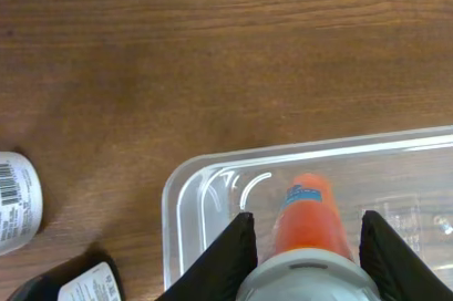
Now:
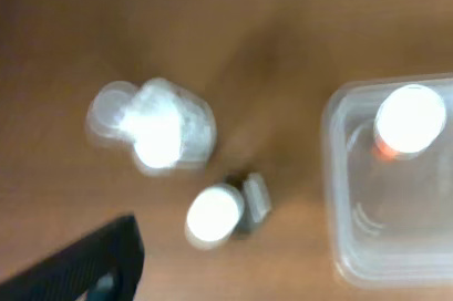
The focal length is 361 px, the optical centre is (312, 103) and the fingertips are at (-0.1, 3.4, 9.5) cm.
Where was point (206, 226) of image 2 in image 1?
out of view
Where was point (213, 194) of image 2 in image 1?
out of view
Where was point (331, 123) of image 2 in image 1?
[177, 203]
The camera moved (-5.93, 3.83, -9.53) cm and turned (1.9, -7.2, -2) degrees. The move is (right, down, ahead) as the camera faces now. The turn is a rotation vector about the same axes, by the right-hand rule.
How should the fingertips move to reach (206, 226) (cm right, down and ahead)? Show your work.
In image 1: out of view, so can't triangulate
Depth by eye ~ 23.3 cm
Right of the camera = (x - centre x) * depth / focal length = (206 - 312) * 23.3 / 361 = -6.8 cm
Down from the camera = (y - centre y) * depth / focal length = (226 - 103) * 23.3 / 361 = 7.9 cm
From the fingertips = (right, down, depth) - fingertips = (-6.8, 7.9, 23.3) - (-0.1, 3.4, 9.5) = (-6.7, 4.5, 13.8) cm
Would closing now pinch that exact spot? no
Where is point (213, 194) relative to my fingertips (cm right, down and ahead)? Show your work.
In image 1: out of view, so can't triangulate
Depth by eye ~ 23.7 cm
Right of the camera = (x - centre x) * depth / focal length = (213 - 312) * 23.7 / 361 = -6.5 cm
Down from the camera = (y - centre y) * depth / focal length = (194 - 103) * 23.7 / 361 = 6.0 cm
From the fingertips = (right, down, depth) - fingertips = (-6.5, 6.0, 23.7) - (-0.1, 3.4, 9.5) = (-6.4, 2.6, 14.2) cm
Would closing now pinch that exact spot? no
